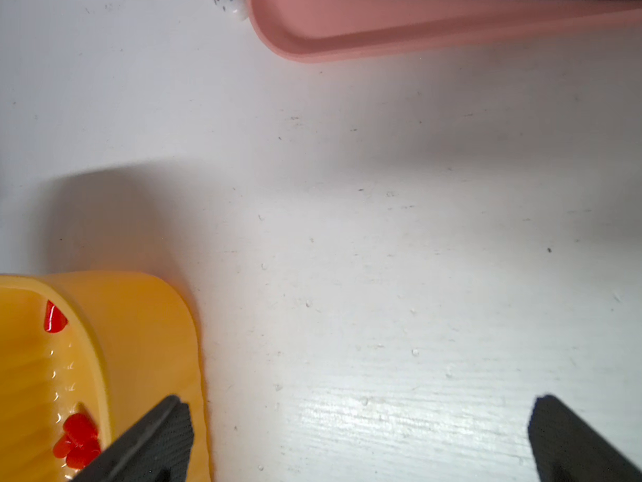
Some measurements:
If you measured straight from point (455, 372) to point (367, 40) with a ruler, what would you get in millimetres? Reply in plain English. ~150 millimeters
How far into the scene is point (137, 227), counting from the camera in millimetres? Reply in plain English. The depth is 237 millimeters.
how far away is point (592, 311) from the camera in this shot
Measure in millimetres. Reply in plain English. Roughly 134 millimeters from the viewpoint.
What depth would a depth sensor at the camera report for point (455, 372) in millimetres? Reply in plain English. Close to 161 millimeters.
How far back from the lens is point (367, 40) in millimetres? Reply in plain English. It's 159 millimeters away.
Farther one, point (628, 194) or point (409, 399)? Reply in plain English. Point (409, 399) is the farther one.
